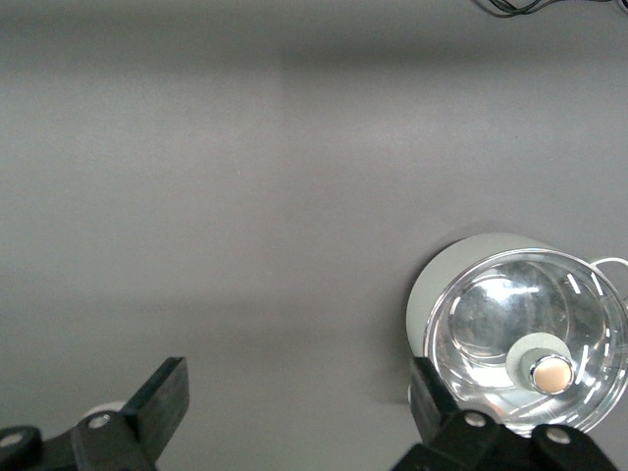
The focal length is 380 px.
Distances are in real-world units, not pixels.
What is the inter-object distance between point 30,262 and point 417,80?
0.662 m

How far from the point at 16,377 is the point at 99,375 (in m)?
0.145

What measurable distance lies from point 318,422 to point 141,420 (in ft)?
1.829

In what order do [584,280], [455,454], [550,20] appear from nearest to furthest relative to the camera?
[455,454], [584,280], [550,20]

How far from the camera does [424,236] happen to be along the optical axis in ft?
1.854

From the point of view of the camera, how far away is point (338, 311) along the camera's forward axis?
1.927 feet

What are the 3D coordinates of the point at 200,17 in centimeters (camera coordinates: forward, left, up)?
(54.4, 16.8, 31.8)

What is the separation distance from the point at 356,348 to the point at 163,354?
312 mm

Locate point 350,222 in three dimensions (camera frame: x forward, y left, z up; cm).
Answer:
(56.9, -5.1, 2.2)

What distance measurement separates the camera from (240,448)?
627 mm

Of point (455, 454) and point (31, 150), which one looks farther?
point (31, 150)

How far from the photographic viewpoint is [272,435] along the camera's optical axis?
621mm

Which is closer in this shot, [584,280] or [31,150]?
[584,280]

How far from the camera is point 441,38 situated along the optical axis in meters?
0.529

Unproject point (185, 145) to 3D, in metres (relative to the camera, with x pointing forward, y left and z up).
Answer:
(0.569, 0.196, 0.137)

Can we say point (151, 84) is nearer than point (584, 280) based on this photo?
No

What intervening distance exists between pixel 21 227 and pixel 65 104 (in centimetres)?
20.8

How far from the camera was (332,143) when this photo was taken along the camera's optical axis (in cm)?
55.6

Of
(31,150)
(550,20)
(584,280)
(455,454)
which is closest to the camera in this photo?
(455,454)

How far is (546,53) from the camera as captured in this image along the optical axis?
0.523 m

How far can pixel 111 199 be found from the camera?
1.922ft

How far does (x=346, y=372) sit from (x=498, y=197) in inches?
13.84

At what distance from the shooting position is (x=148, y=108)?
565mm
